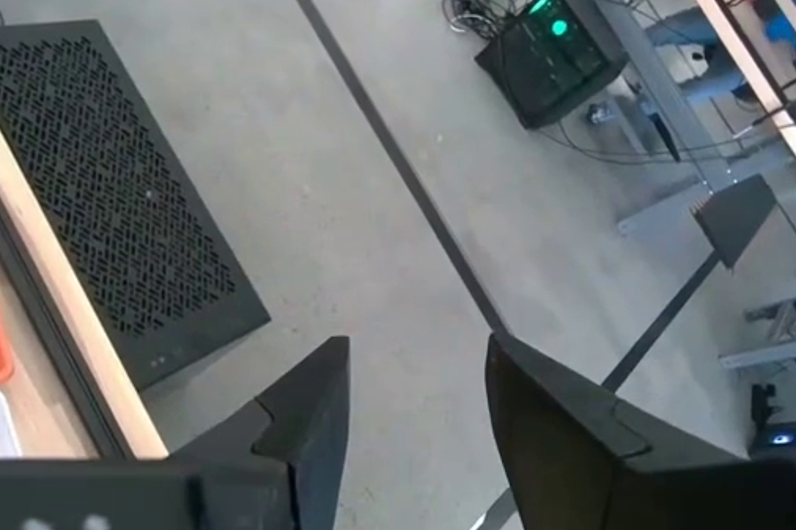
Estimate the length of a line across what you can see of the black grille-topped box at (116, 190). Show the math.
True span ≈ 58.7 cm
Edge pixels: (29, 25), (204, 355)
Span in the image = √((204 − 29)² + (355 − 25)²) = 374 px
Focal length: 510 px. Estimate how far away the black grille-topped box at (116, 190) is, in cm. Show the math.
Distance from the camera = focal length × true span ÷ span in the image = 510 × 58.7 ÷ 374 = 80.0 cm
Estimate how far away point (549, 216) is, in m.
2.355
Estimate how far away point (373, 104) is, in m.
2.014
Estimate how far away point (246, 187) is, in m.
1.576
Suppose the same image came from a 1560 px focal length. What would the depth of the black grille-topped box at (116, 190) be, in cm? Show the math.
Distance from the camera = focal length × true span ÷ span in the image = 1560 × 58.7 ÷ 374 = 244.8 cm
